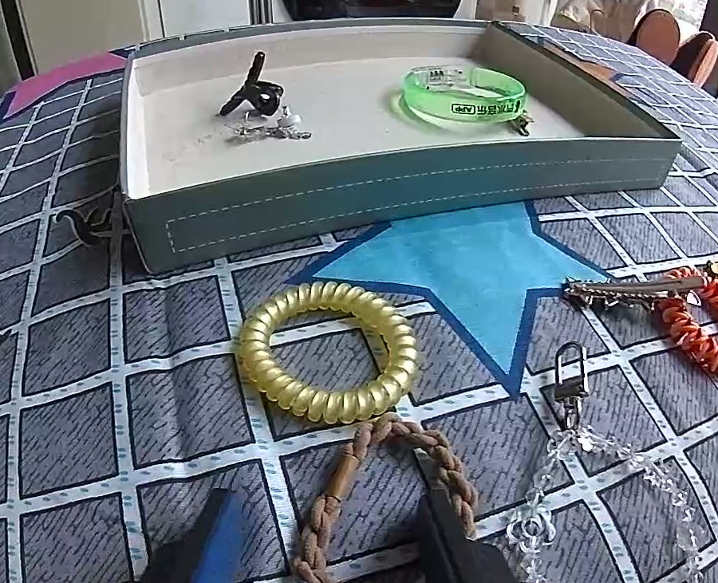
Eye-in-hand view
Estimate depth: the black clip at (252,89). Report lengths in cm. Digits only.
26.1
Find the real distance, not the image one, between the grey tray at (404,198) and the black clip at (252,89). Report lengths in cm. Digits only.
12.5
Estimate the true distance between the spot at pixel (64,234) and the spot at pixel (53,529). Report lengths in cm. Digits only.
14.6
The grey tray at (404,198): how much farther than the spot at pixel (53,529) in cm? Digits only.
9.1
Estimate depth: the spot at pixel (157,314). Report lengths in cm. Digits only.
16.9
